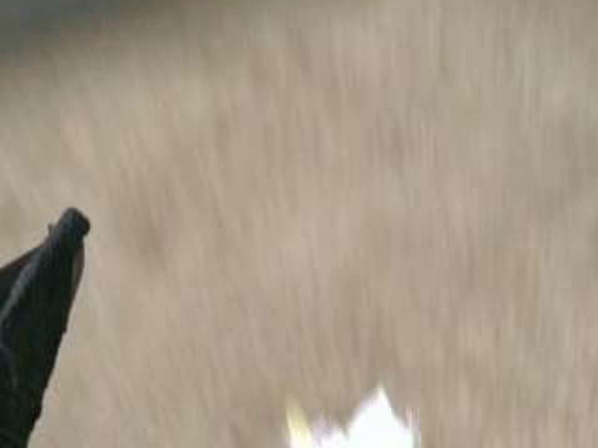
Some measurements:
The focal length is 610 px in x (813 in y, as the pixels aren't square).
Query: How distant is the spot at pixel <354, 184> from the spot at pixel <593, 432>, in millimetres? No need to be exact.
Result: 149 mm
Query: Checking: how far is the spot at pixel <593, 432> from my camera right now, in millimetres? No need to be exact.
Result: 270 mm
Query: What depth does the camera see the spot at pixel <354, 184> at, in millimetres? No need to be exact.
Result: 336 mm
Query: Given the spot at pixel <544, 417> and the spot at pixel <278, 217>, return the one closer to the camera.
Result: the spot at pixel <544, 417>
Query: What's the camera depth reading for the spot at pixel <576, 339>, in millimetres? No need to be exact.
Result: 294 mm
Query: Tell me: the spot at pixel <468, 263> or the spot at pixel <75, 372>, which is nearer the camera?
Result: the spot at pixel <75, 372>
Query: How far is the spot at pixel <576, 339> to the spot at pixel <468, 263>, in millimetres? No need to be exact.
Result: 58 mm
